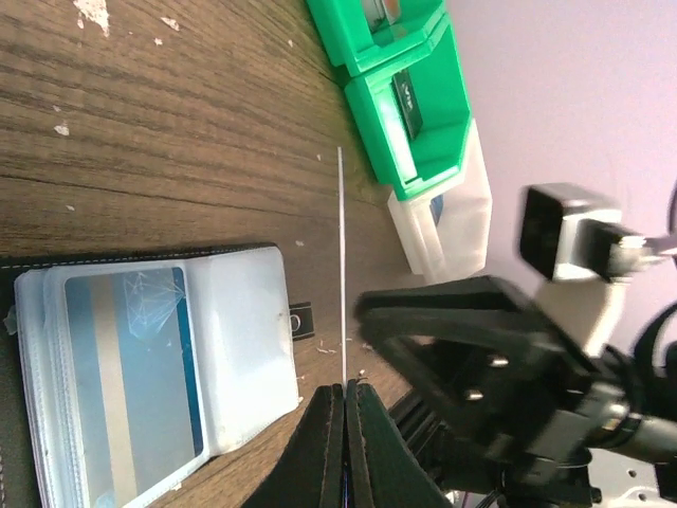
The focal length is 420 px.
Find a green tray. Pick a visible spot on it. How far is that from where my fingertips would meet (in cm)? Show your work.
Where the fingertips would meet: pixel (345, 408), depth ≈ 9.5 cm
Green tray: pixel (407, 164), depth ≈ 38.0 cm
Forward = object depth − fingertip depth = 38.0 − 9.5 = 28.5 cm
Right of the fingertips ≈ 5.9 cm
Down from the fingertips ≈ -12.0 cm
Total distance = √(forward² + right² + down²) = √(28.5² + 5.9² + (-12.0)²) = 31.5 cm
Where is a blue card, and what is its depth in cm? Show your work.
Location: (128, 318)
Edge pixels: (123, 273), (148, 488)
Size in pixels = √((148 − 123)² + (488 − 273)²) = 216 px
Real size ≈ 8.4 cm
Distance = focal length × real size / size in pixels = 420 × 8.4 / 216 = 16.3 cm
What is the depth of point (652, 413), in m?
0.213
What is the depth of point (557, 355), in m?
0.189
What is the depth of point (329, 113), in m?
0.350
